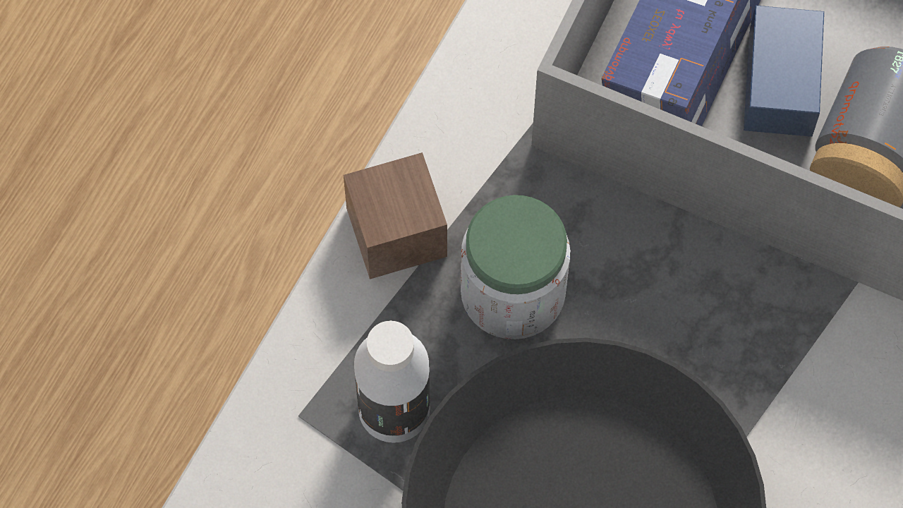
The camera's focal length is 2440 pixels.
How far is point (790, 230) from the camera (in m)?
1.685
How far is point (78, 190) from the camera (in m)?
2.635
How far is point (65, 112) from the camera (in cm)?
267.1
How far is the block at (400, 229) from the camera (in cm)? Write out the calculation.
Real size ≈ 7.7 cm
Opposite edges: (381, 164), (411, 266)
Size in the image = √((411 − 381)² + (266 − 164)²) = 106 px
Distance = focal length × real size ÷ size in the image = 2440 × 7.7 ÷ 106 = 177.2 cm
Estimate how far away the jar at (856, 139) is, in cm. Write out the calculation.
Real size ≈ 9.8 cm
Opposite edges: (856, 55), (856, 189)
Size in the image = 189 − 55 = 134 px
Distance = focal length × real size ÷ size in the image = 2440 × 9.8 ÷ 134 = 178.4 cm
